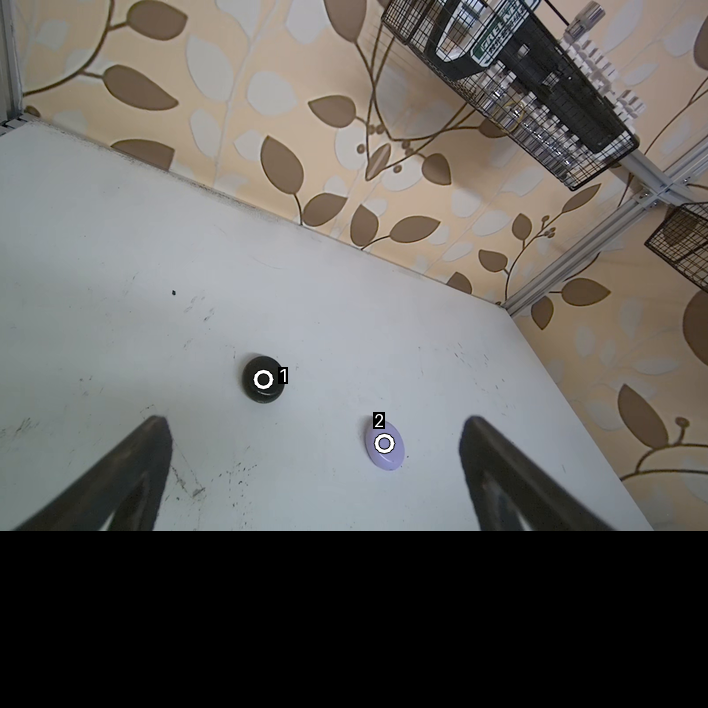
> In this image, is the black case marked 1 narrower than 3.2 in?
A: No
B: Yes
B: Yes
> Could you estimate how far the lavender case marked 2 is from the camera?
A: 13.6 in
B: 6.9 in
A: 13.6 in
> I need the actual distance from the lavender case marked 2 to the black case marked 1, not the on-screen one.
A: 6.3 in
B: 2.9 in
A: 6.3 in
